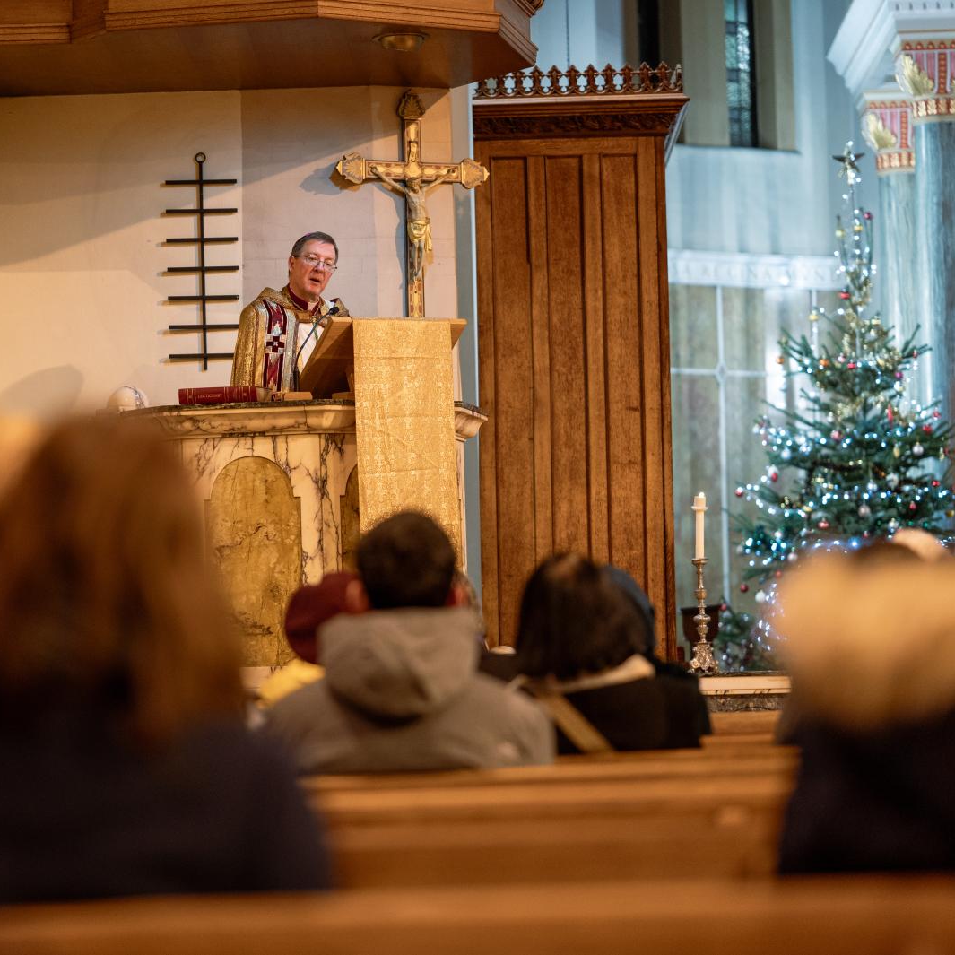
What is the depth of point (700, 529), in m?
14.339
